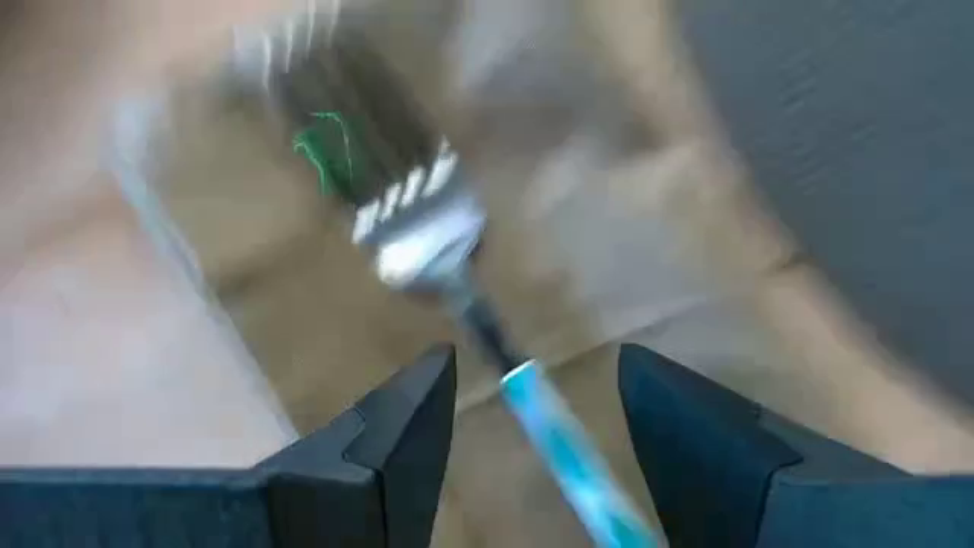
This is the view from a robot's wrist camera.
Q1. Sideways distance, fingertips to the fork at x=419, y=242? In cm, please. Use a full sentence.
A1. The arm's lateral step to align the jaws with the fork at x=419, y=242 is 2.9 cm to the left.

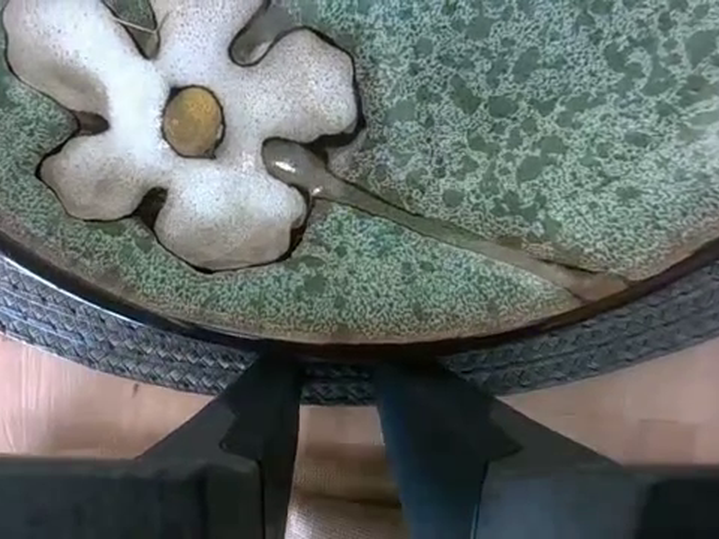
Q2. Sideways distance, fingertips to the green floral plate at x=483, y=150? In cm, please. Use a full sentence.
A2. The arm's lateral step to align the jaws with the green floral plate at x=483, y=150 is 2.7 cm to the right.

